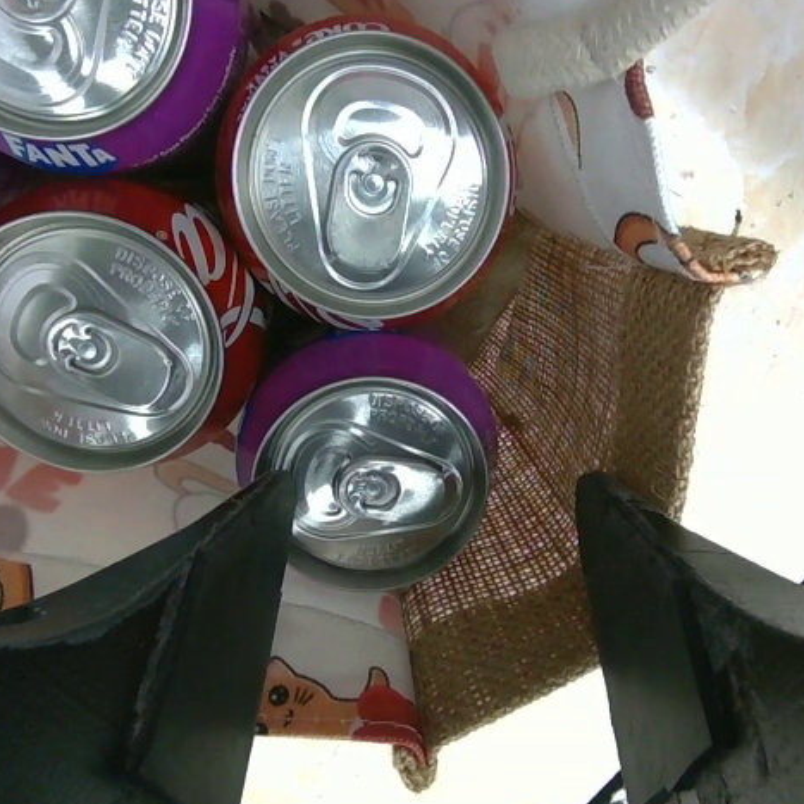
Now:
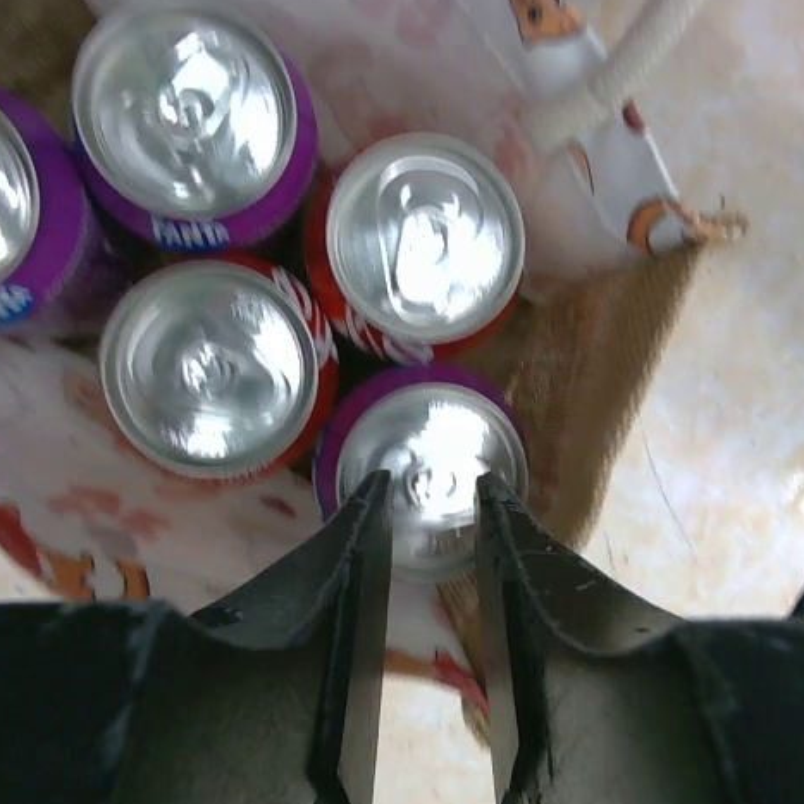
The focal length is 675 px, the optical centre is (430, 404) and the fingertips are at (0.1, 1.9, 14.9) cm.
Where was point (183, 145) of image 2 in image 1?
[35, 27]
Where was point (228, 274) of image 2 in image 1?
[103, 222]
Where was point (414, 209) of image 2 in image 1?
[355, 139]
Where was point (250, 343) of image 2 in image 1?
[135, 312]
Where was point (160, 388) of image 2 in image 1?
[22, 362]
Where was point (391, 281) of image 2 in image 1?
[323, 237]
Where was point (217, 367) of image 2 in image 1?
[92, 341]
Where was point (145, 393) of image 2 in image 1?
[3, 367]
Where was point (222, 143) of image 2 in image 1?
[91, 26]
